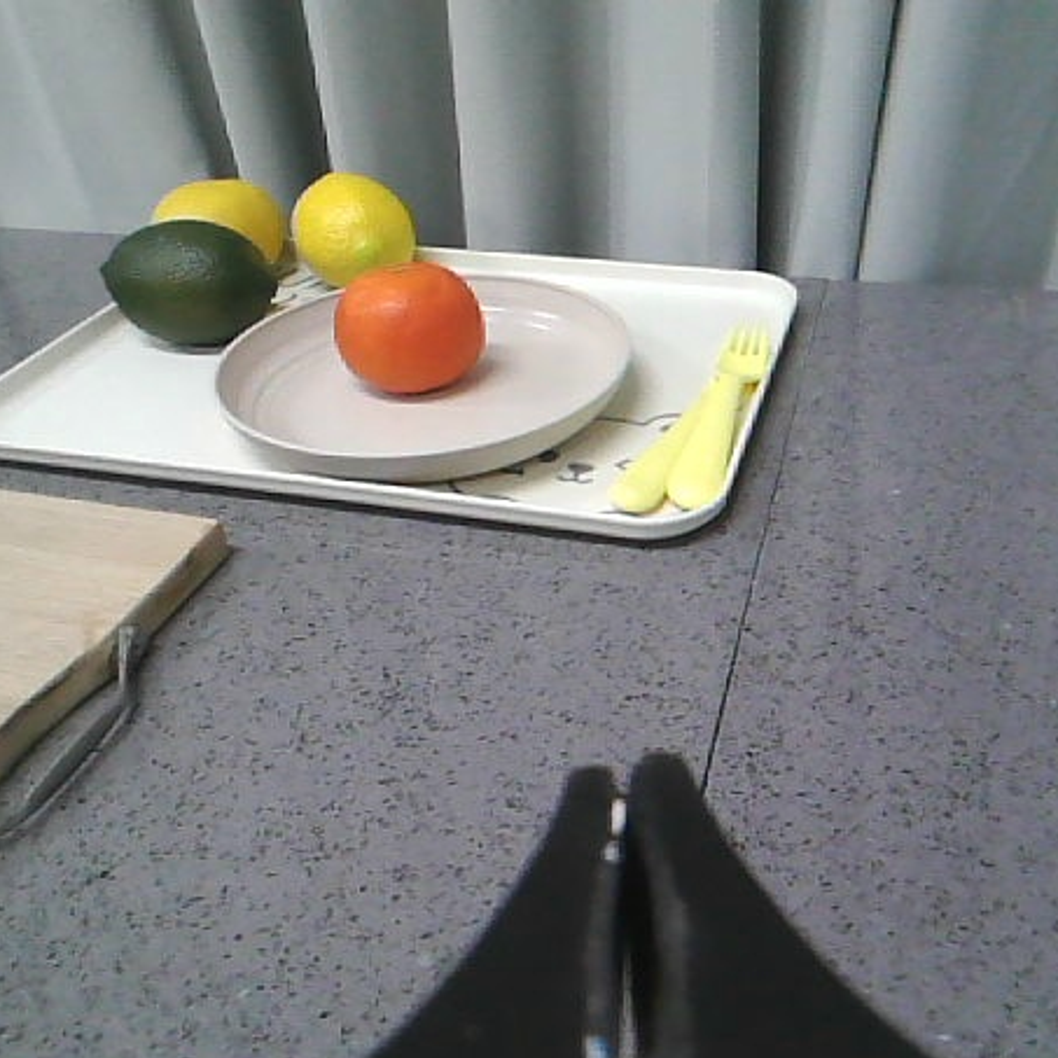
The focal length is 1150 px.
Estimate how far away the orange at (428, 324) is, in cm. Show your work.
Physical size ≈ 6.9 cm
Edges: (337, 340), (482, 316)
Size in the image = √((482 − 337)² + (340 − 316)²) = 147 px
Distance = focal length × physical size ÷ size in the image = 1150 × 6.9 ÷ 147 = 54.0 cm
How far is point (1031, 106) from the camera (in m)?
0.631
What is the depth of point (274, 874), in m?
0.329
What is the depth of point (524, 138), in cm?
69.4
